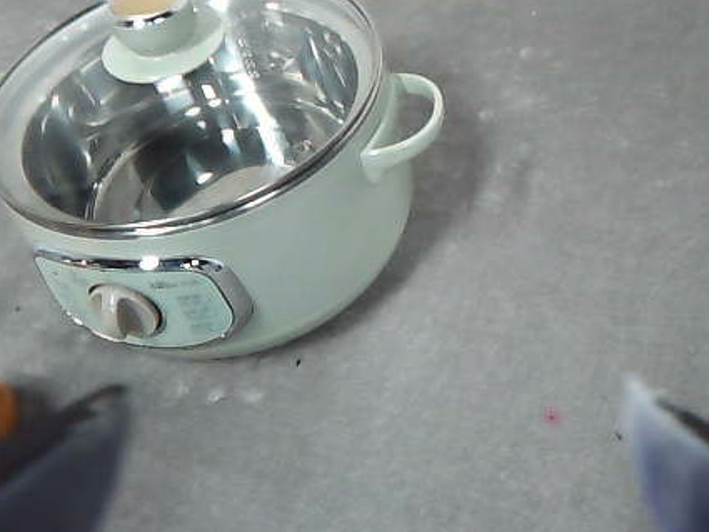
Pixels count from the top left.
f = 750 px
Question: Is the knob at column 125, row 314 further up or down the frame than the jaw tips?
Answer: up

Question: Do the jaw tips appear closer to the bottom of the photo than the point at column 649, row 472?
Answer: no

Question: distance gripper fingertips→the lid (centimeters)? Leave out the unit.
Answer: 44.3

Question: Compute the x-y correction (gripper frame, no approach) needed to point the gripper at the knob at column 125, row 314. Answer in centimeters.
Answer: 14.3 left, then 10.2 down

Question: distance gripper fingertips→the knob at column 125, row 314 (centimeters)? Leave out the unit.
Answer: 30.5

